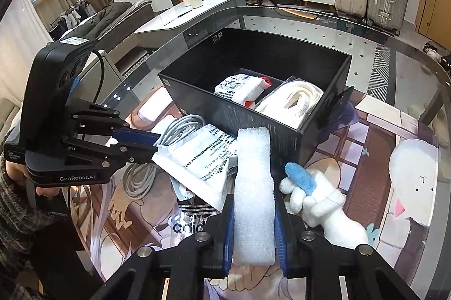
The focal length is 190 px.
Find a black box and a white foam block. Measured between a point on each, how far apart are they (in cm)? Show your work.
Black box: at (191, 78), depth ≈ 22.3 cm
White foam block: at (253, 187), depth ≈ 11.1 cm
Offset across the image ≈ 14.2 cm
Depth offset = 22.3 - 11.1 = 11.2 cm
Total distance = √(offset across the image² + depth offset²) = √(14.2² + 11.2²) = 18.1 cm
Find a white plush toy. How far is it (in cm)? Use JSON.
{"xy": [314, 197], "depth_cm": 13.9}
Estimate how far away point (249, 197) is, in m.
0.107
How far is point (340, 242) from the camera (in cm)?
12.6
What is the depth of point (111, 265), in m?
0.151
